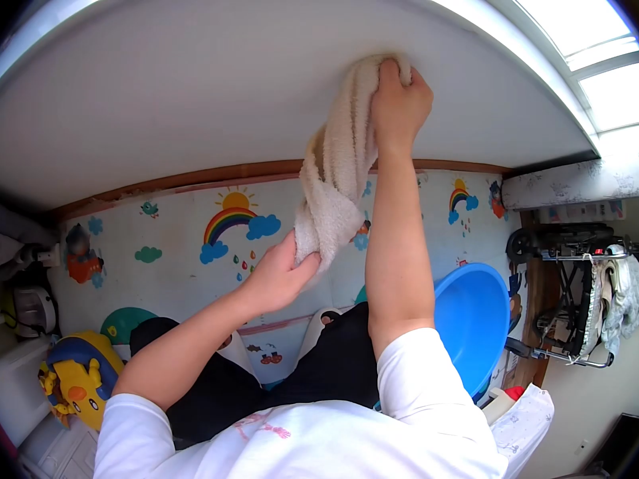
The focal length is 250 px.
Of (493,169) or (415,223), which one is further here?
(493,169)

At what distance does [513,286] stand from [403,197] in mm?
1242

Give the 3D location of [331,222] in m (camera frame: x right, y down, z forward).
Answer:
(0.014, -0.020, 0.286)

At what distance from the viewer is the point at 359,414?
21.2cm

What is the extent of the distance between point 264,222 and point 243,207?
2.76 inches

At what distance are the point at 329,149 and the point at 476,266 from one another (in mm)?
645

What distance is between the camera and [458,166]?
813 mm

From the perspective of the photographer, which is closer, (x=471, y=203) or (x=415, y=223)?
(x=415, y=223)

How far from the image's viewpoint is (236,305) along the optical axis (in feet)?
0.833

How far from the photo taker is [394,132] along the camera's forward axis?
0.229m

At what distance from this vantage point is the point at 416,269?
265 mm

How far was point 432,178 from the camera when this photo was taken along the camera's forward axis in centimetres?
81.5

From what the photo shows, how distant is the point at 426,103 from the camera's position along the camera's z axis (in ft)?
0.724

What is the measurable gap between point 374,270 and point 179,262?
52.8cm

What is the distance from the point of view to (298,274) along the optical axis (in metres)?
0.275

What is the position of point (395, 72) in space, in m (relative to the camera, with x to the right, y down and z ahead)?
(0.082, -0.183, 0.213)

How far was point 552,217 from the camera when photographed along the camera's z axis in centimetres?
101.5

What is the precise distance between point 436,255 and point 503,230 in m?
0.519

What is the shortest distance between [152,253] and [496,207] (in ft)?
4.566

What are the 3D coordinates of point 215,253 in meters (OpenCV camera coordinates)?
(-0.275, 0.036, 0.607)
